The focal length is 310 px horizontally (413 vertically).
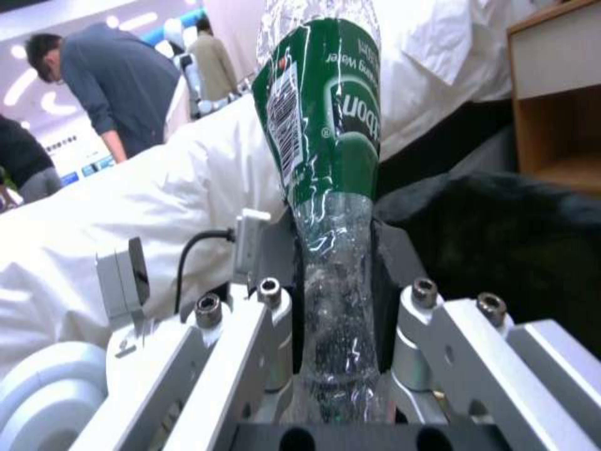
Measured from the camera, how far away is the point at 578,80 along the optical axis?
2.586 ft

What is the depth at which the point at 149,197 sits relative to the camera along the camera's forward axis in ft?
1.89

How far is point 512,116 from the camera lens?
3.594 ft

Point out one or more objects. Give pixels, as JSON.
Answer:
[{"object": "bottle", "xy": [325, 188]}]

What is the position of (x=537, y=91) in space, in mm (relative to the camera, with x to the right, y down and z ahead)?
(690, -296, 878)

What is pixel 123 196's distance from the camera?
0.56 metres

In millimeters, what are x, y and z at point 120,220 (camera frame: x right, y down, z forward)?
(-329, -9, 556)

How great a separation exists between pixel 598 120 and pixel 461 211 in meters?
1.18

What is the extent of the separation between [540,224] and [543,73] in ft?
2.85

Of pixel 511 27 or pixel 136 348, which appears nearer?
pixel 136 348

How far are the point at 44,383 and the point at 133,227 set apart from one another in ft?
1.20

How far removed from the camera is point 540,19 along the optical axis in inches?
31.96

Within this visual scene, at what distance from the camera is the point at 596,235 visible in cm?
19.2

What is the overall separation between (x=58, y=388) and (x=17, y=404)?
0.02 metres

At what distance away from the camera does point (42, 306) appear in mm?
517

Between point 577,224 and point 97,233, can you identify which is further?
point 97,233

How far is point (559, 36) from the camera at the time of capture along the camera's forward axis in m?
0.79

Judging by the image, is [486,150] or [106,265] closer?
[106,265]
